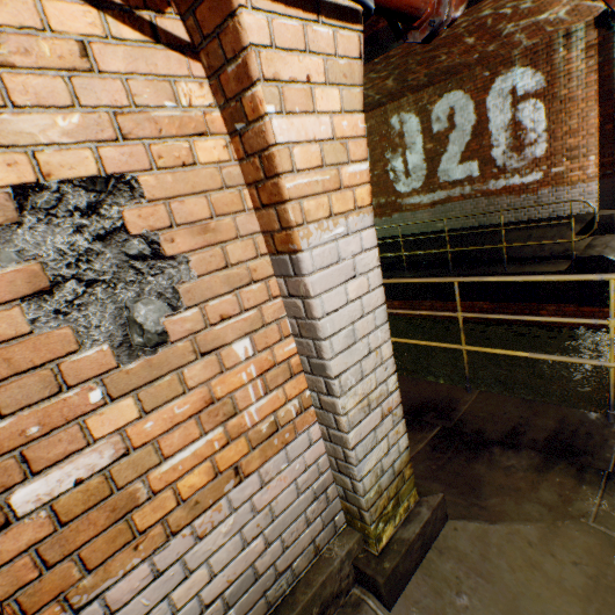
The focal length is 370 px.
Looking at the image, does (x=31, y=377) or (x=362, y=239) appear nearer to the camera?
(x=31, y=377)

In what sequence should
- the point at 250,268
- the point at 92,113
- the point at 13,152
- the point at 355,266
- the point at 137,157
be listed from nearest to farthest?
1. the point at 13,152
2. the point at 92,113
3. the point at 137,157
4. the point at 250,268
5. the point at 355,266

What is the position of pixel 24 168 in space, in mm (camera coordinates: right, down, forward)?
(-734, -359, 1017)

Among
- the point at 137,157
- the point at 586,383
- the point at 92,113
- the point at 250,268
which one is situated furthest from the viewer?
the point at 586,383

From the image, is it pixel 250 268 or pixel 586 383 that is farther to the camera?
pixel 586 383

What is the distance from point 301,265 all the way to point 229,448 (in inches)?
30.2

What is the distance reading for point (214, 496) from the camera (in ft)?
4.64

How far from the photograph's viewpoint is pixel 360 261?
1.63m

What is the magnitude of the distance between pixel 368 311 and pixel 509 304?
25.1ft

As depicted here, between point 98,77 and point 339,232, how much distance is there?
36.0 inches

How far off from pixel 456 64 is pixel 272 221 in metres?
9.75

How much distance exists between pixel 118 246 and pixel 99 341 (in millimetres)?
294

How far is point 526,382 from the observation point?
330 inches

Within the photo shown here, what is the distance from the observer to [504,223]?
956 centimetres

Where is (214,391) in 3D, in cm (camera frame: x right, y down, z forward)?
(-35, 32, 140)

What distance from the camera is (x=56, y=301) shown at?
1.07 m

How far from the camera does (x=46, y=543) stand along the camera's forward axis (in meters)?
1.06

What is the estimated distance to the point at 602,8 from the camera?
6.94 metres

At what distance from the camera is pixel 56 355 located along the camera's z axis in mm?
1070

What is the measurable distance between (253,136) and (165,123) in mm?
285

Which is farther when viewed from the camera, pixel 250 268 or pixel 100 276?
pixel 250 268

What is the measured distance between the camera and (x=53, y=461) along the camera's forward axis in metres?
1.07

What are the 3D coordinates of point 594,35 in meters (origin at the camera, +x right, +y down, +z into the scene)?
(5.73, -5.41, 7.29)
